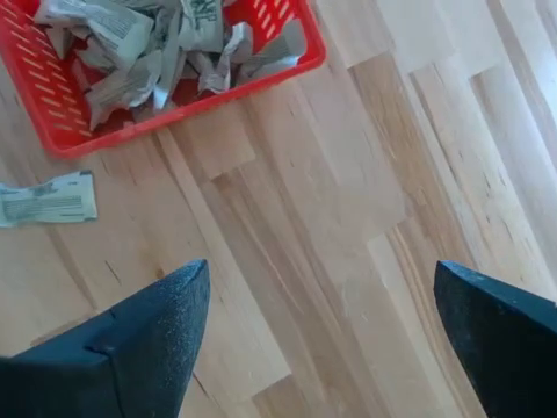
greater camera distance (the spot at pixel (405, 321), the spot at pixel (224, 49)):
spot at pixel (405, 321)
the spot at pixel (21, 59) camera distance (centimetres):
18.4
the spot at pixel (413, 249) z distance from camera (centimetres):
27.9
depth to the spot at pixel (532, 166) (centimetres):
29.9
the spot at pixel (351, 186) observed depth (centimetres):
27.0
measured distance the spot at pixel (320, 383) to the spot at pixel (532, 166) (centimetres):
24.0
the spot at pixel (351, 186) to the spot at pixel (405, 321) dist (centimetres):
10.8
